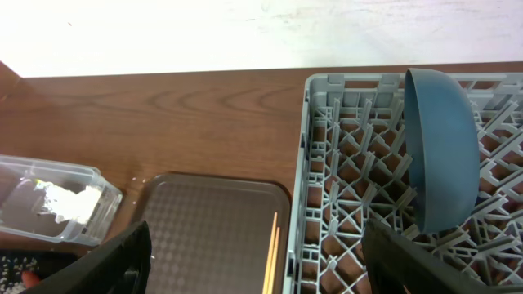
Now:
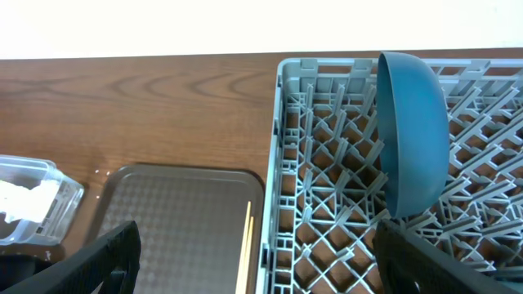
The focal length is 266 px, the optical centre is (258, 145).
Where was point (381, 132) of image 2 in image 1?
[409, 146]
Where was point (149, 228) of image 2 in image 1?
[181, 234]
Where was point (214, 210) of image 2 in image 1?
[241, 219]
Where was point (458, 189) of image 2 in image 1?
[493, 206]
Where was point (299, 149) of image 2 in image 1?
[325, 162]
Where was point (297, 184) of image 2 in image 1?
[323, 196]
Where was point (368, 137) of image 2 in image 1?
[396, 151]
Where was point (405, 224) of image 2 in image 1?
[436, 241]
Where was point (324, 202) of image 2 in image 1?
[351, 215]
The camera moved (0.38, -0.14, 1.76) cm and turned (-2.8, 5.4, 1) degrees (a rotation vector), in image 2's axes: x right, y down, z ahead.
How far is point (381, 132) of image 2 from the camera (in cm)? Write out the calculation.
Match in image 1: (409, 146)
Lens distortion: small
Corrected for the turn = (409, 146) rotated by (2.8, -5.4, -1) degrees = (377, 131)
Shift in x = 377 - 381 = -4 px, too small to triangulate
Estimated depth ≈ 39.5 cm
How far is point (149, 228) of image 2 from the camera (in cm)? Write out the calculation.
Match in image 1: (181, 234)
Lens distortion: small
Corrected for the turn = (181, 234) rotated by (2.8, -5.4, -1) degrees = (156, 224)
Shift in x = 156 - 149 = 7 px, too small to triangulate
Estimated depth ≈ 45.8 cm
